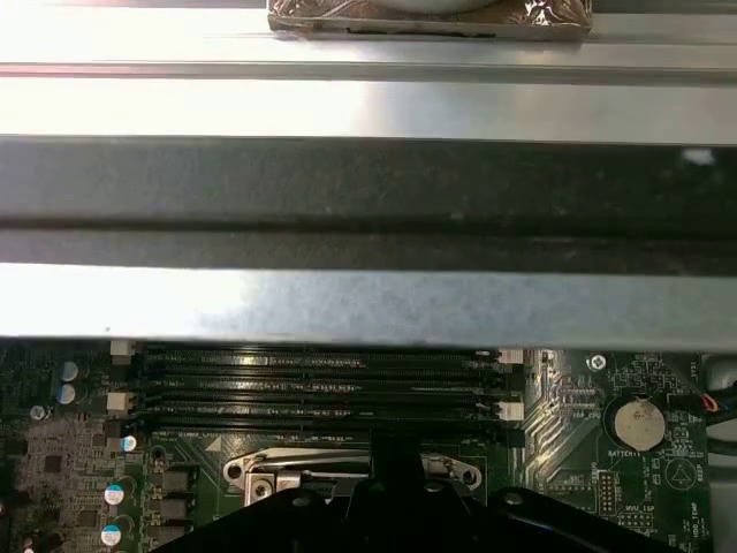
### Between pixel x=707, y=484 and pixel x=643, y=128, what's closest to the camera?
Pixel x=707, y=484.

### Between pixel x=501, y=423 and pixel x=615, y=211, what's closest to the camera?
Pixel x=615, y=211.

### Tell me the distance between the camera and pixel x=144, y=356. A rough figure will do.
About 18 centimetres.

### Measure the straight-line distance from pixel x=144, y=356 to pixel x=615, y=211. A rough figure will do.
About 18 centimetres.

